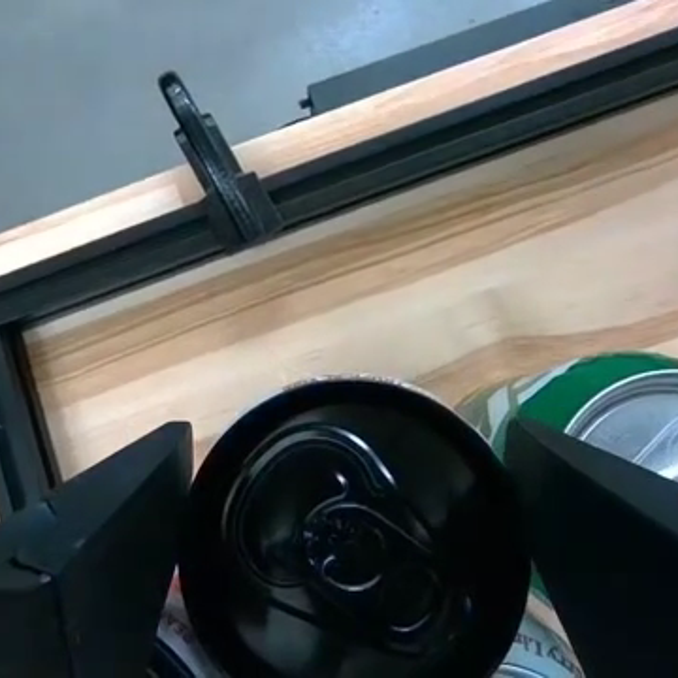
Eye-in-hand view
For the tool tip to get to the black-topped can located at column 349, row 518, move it two millimetres left, six millimetres down and twelve millimetres back.
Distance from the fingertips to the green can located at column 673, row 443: sixty-three millimetres.
